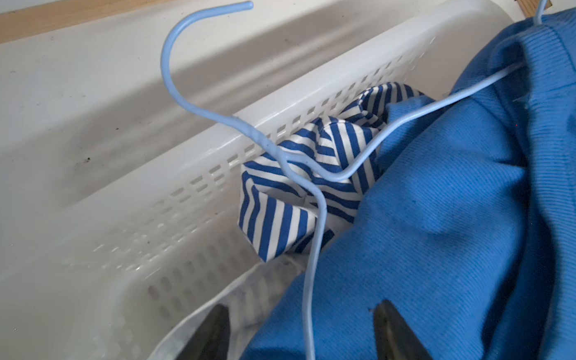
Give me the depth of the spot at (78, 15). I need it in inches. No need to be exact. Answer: 9 inches, roughly.
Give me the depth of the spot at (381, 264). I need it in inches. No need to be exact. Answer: 5 inches, roughly.
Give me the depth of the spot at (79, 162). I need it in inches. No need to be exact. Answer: 8 inches, roughly.
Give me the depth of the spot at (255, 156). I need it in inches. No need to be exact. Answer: 6 inches, roughly.
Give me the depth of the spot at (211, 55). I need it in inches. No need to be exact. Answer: 9 inches, roughly.
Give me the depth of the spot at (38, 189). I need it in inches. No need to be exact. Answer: 8 inches, roughly.
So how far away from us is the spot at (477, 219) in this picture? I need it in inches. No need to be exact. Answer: Somewhere near 5 inches.
